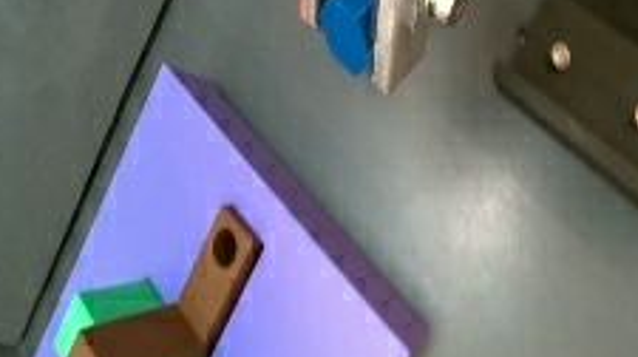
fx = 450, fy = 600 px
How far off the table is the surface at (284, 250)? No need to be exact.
Its height is 0.05m.
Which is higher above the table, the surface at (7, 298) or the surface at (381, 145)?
The surface at (7, 298) is higher.
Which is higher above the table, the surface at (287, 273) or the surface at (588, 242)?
The surface at (287, 273) is higher.
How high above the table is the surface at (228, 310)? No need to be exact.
It's 0.05m up.
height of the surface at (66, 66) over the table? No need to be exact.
It's 0.05m up.
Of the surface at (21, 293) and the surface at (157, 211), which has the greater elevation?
It's the surface at (157, 211).
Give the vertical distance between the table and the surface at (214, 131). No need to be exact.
It's 0.05m up.
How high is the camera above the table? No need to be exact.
It's 0.30m up.
